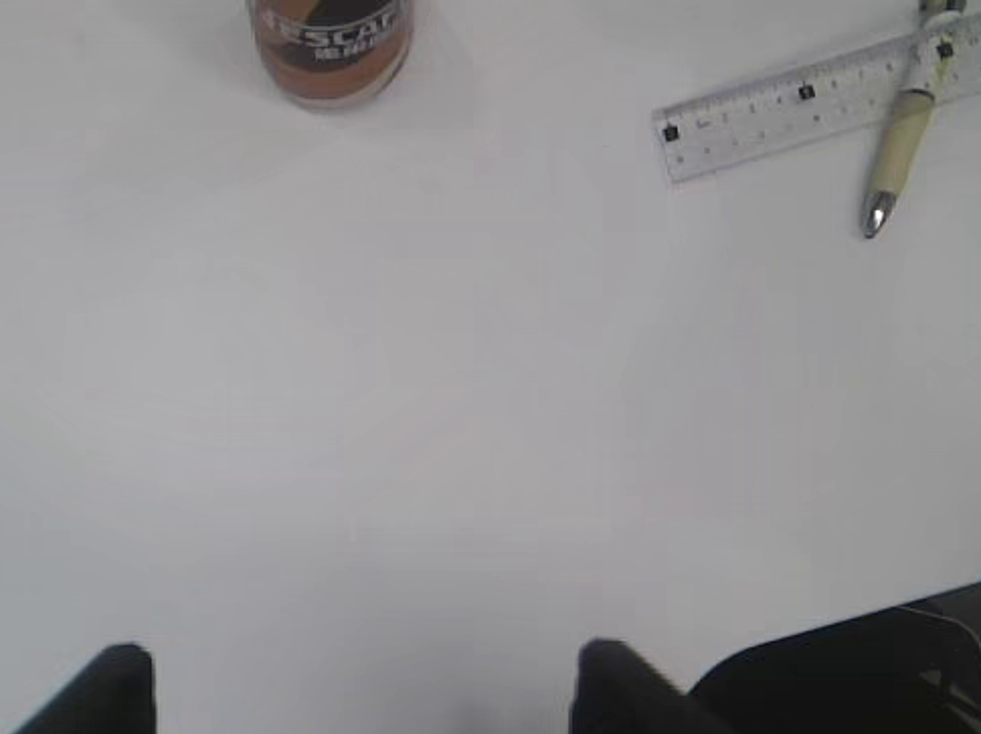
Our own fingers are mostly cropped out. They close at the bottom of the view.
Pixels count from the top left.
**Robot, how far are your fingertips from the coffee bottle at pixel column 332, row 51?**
26.2 centimetres

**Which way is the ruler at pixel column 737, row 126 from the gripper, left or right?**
right

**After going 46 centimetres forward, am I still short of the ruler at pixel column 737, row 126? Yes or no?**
no

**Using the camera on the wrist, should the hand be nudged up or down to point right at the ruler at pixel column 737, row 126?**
up

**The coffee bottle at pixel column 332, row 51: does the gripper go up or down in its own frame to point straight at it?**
up

